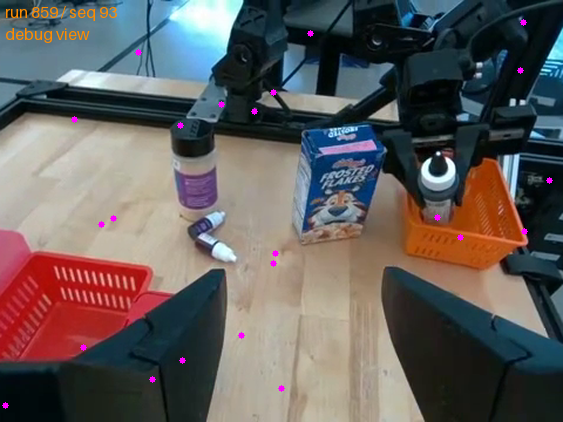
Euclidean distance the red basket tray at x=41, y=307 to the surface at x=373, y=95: 47.1 cm.
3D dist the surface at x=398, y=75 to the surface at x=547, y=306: 29.0 cm.
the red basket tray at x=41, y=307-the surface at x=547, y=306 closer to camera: The red basket tray at x=41, y=307.
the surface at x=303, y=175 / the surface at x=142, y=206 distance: 20.6 cm.
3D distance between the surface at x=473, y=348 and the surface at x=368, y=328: 30.4 cm.
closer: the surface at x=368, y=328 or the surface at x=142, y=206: The surface at x=368, y=328.
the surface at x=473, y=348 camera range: 6.7 cm.
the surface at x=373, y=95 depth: 53.6 cm.
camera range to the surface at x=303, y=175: 39.0 cm.
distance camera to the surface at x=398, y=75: 43.9 cm.
